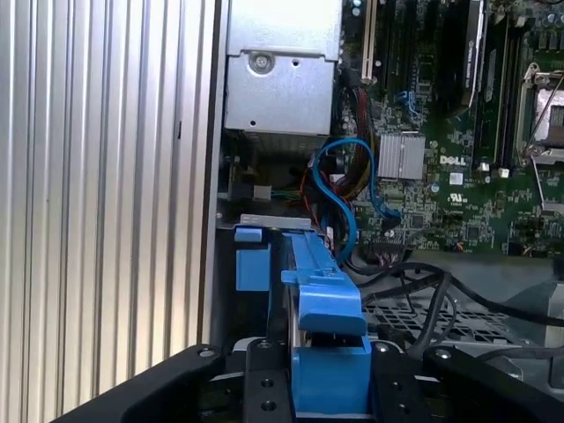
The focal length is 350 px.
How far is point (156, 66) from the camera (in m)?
0.367
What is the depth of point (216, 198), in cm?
20.3
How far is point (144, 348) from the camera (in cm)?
38.4
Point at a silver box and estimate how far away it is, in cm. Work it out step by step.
Position in the image: (285, 96)
Opposite edges: (228, 62), (334, 67)
Size in the image = √((334 - 228)² + (67 - 62)²) = 106 px
Physical size ≈ 6.2 cm
Depth = focal length × physical size / size in the image = 350 × 6.2 / 106 = 20.5 cm
